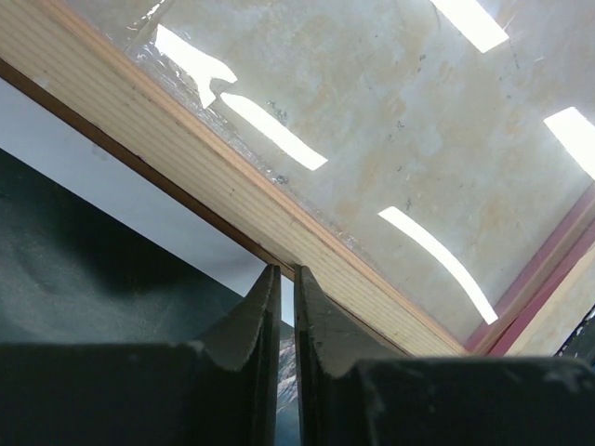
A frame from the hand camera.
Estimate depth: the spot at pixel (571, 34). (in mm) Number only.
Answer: 204
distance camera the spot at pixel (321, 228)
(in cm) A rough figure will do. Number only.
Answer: 17
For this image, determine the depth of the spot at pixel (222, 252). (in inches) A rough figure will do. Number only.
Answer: 5
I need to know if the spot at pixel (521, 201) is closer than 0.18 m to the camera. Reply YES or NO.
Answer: NO
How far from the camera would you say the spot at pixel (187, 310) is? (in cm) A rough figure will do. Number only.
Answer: 15
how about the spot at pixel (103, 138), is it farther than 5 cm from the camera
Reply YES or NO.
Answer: YES
